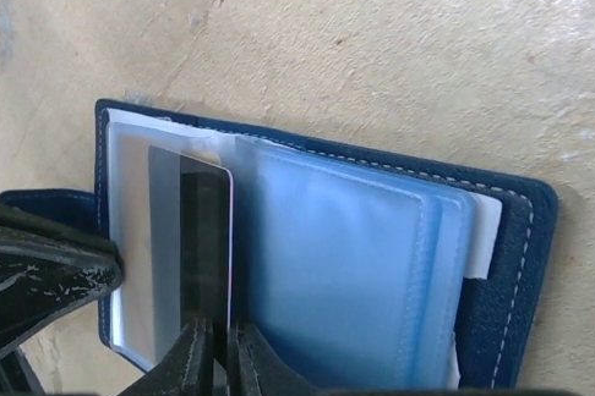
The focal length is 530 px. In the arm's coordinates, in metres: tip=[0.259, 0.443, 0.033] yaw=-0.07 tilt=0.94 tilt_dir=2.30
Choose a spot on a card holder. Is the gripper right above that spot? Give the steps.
Card holder: pixel (500, 298)
Where the gripper would land: (233, 340)
Error right in the picture ~ 0.067 m
Error up in the picture ~ 0.024 m
Picture right, in the arm's axes = (cos(yaw), sin(yaw)) = (cos(-0.07), sin(-0.07)) = (0.998, -0.070)
Picture up, in the arm's axes = (-sin(yaw), cos(yaw)) = (0.070, 0.998)
Move = error right * picture right + error up * picture up = 0.067 * (0.998, -0.070) + 0.024 * (0.070, 0.998) = (0.069, 0.019) m
Goal = tip + move = (0.259, 0.443) + (0.069, 0.019) = (0.328, 0.462) m
Distance to move = sqrt(0.069**2 + 0.019**2) = 0.072 m
Lined up (within 0.02 m)? 0.072 >= 0.02, so no
